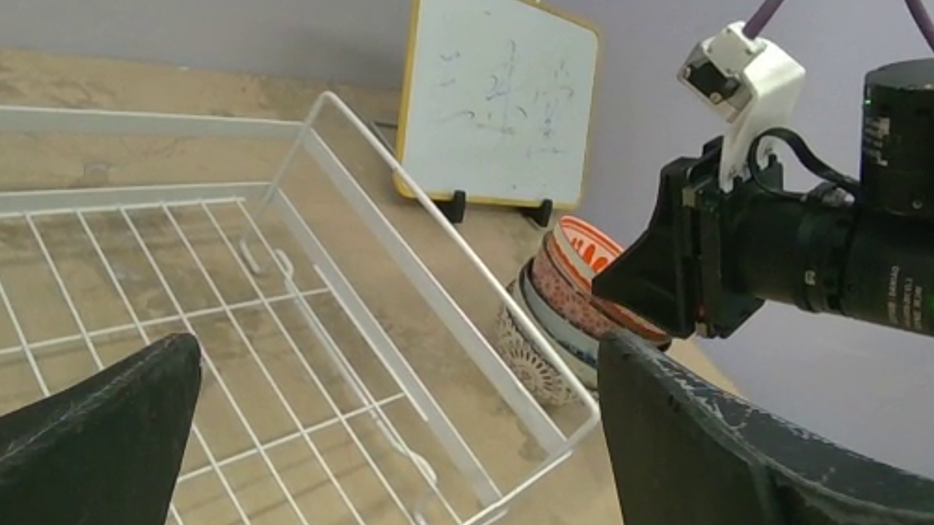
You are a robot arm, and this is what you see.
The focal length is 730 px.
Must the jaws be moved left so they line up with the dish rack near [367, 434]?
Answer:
Yes.
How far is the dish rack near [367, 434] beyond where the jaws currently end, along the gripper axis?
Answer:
Something like 124 millimetres.
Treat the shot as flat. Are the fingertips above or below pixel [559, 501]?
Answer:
The fingertips appear above pixel [559, 501] in the shot.
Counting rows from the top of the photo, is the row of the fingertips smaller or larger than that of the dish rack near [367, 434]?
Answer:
The row number is smaller for the fingertips.
